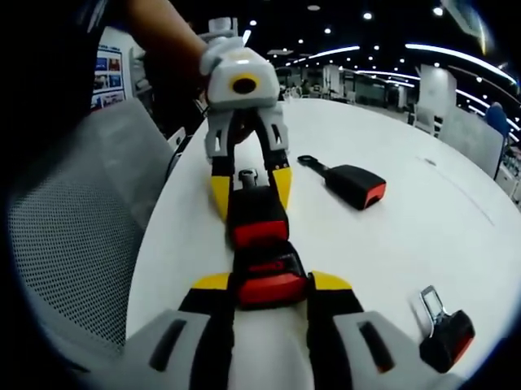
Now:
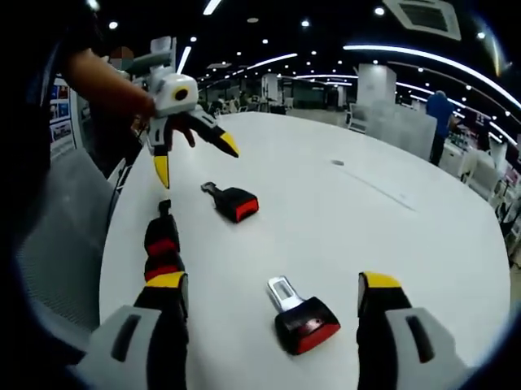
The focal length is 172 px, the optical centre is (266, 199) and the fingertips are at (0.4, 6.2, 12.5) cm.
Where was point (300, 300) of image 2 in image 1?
[446, 315]
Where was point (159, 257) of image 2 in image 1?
[263, 245]
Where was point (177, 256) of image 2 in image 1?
[291, 245]
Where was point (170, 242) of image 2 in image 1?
[281, 226]
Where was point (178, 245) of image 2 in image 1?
[288, 230]
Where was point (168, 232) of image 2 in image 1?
[274, 212]
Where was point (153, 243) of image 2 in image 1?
[248, 223]
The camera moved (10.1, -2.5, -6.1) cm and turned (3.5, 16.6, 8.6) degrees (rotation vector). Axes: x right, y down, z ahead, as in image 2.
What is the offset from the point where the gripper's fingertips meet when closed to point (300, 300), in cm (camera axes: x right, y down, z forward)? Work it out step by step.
Same point in image 1: (446, 315)
Lens distortion: too large to triangulate
Depth ≈ 15.0 cm
Right of the camera ≈ 3.5 cm
Down from the camera ≈ 10.2 cm
Offset = (right, down, depth) − fingertips = (3.5, 10.2, 15.0) − (0.4, 6.2, 12.5) = (3.1, 4.0, 2.5) cm
Between the fingers? no
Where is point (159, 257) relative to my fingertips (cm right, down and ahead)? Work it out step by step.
Same point in image 1: (263, 245)
Lens distortion: too large to triangulate
Depth ≈ 16.6 cm
Right of the camera ≈ -12.6 cm
Down from the camera ≈ 6.9 cm
Offset = (right, down, depth) − fingertips = (-12.6, 6.9, 16.6) − (0.4, 6.2, 12.5) = (-13.0, 0.7, 4.1) cm
Between the fingers? no
